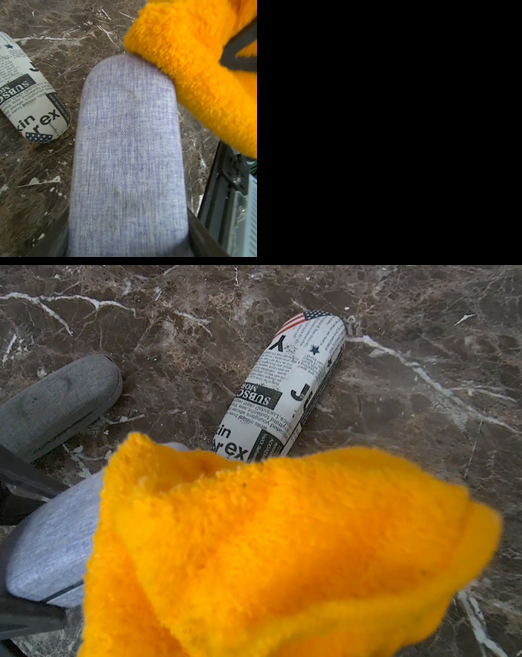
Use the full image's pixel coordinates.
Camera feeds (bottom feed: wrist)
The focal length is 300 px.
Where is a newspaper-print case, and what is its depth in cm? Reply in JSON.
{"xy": [286, 390], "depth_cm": 24.1}
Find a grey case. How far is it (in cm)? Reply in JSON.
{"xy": [54, 403], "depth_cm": 29.8}
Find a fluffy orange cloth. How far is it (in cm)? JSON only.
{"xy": [267, 580], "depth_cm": 6.6}
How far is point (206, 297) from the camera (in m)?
0.330
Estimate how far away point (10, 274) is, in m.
0.416
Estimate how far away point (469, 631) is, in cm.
21.2
